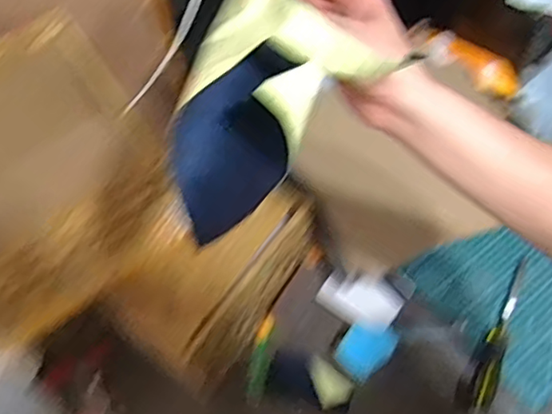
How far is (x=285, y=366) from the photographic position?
2.738 feet

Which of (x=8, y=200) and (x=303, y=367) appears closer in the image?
(x=8, y=200)

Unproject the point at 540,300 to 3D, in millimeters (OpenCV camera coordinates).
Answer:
(391, 140, 848)

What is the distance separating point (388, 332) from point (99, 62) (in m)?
0.498

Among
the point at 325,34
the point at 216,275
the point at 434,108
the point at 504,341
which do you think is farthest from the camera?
the point at 504,341

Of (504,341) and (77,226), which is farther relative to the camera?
(504,341)

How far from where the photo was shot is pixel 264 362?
82.5 centimetres

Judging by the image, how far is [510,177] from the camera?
1.390ft

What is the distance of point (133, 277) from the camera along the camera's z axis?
73.1 centimetres

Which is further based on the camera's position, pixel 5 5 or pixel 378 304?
pixel 378 304

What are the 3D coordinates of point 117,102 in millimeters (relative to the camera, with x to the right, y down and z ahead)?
(-167, -113, 674)

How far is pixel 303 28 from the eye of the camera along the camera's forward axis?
342mm

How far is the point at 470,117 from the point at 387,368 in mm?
476

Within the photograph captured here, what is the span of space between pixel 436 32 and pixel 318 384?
2.479ft

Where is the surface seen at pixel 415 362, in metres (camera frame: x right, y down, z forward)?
(0.191, 0.212, 0.806)

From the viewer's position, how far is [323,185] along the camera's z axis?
2.751 ft

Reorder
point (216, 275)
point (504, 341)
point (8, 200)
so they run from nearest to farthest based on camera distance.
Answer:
1. point (8, 200)
2. point (216, 275)
3. point (504, 341)

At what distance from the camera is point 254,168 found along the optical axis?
38.7 cm

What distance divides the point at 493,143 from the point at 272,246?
1.237 feet

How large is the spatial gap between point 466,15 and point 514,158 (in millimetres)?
1089

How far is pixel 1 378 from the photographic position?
2.475 ft

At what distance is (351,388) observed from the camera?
78.8 cm

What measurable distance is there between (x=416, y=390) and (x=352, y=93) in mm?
509
